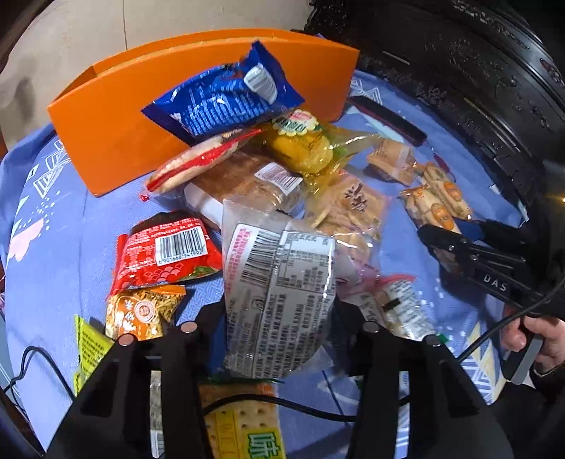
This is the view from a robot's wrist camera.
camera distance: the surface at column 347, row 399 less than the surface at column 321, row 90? Yes
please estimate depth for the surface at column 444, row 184 The depth is 0.206 m.
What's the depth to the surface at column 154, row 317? Depth: 0.107 m.
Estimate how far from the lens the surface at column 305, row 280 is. Estimated at 0.096 m.
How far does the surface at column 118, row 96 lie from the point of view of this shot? 0.110 m, roughly.
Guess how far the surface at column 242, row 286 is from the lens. It's roughly 0.095 m from the lens.
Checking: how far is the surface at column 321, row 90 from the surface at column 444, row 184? About 0.190 m.
